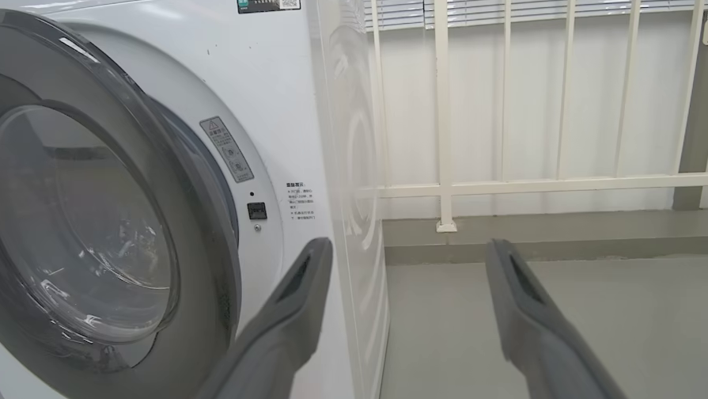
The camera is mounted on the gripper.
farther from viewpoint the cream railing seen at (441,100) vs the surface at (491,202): The surface at (491,202)
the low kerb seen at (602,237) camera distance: 46.8 inches
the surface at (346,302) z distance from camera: 20.3 inches
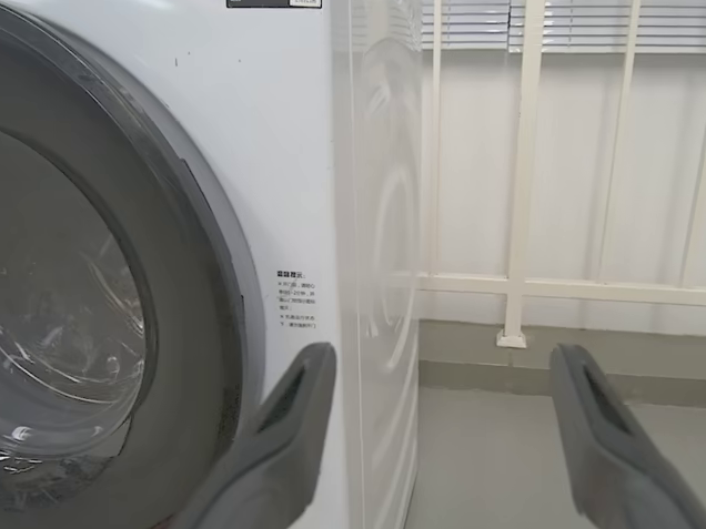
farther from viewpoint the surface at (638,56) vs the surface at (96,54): The surface at (638,56)
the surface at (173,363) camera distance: 17.4 inches
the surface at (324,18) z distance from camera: 14.7 inches
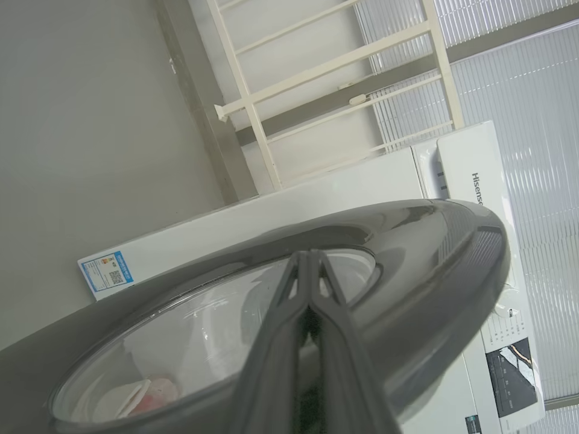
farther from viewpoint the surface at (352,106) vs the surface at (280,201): The surface at (352,106)
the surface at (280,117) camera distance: 47.7 inches
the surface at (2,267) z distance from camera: 19.6 inches
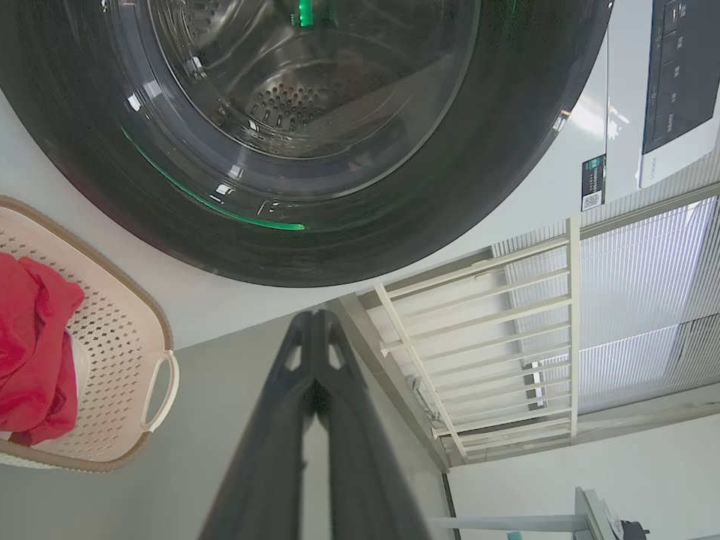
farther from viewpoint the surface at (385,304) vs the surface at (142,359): The surface at (385,304)
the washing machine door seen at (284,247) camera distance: 16.0 inches
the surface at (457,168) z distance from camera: 14.5 inches
